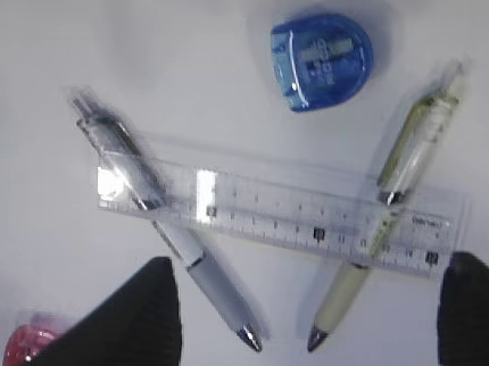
What about the blue sharpener, within 20 centimetres of the jaw tips?
A: Yes
B: No
=> A: Yes
What about the ruler, within 7 centimetres of the jaw tips?
A: Yes
B: No
=> B: No
